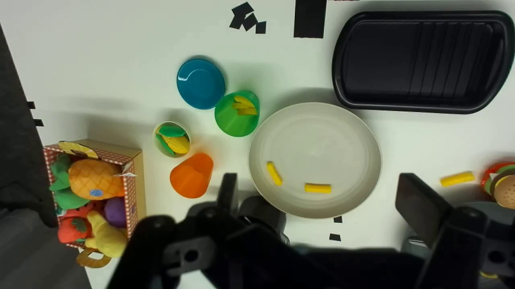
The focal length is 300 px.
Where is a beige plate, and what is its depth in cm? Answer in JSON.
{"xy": [313, 132], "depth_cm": 56.4}
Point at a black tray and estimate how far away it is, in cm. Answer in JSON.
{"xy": [418, 60], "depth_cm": 48.0}
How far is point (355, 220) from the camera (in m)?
0.636
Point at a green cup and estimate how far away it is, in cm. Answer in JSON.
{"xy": [229, 123], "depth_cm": 54.3}
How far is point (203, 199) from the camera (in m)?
0.690
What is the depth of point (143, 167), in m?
0.690
